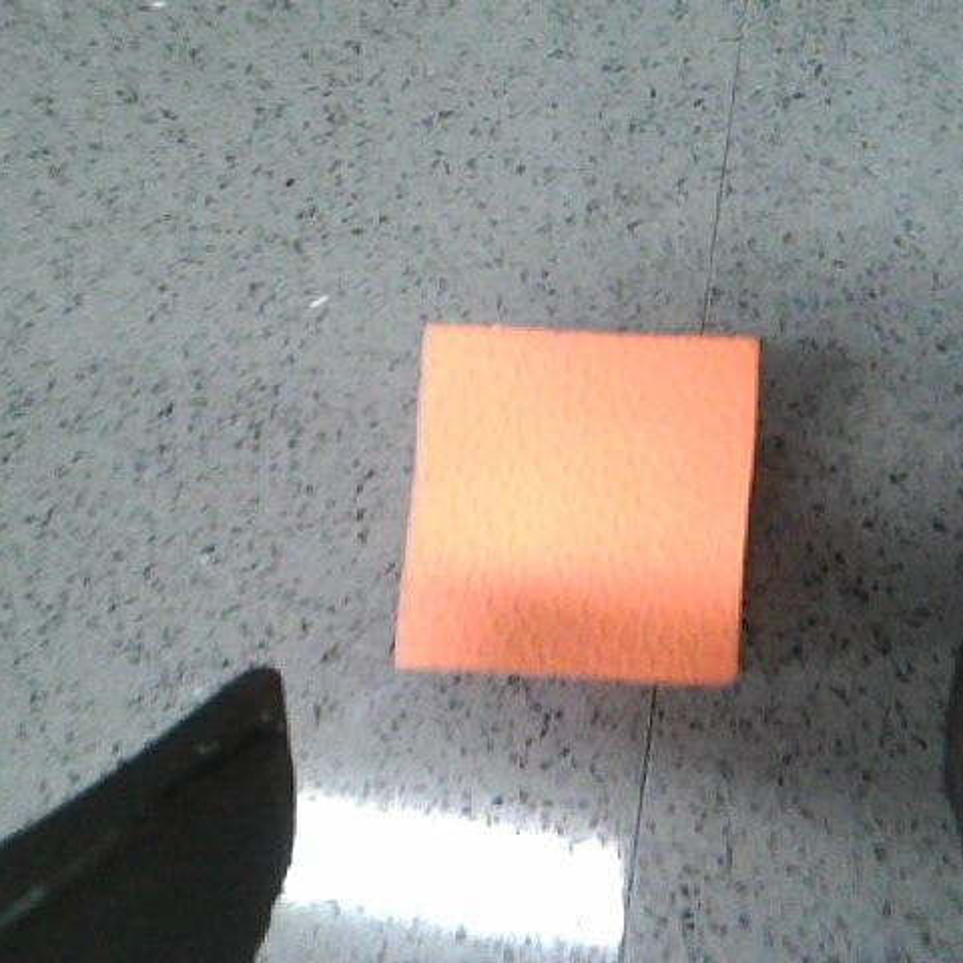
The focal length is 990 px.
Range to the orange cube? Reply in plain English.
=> Looks like 17.2 centimeters.
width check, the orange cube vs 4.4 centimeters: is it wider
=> Yes.
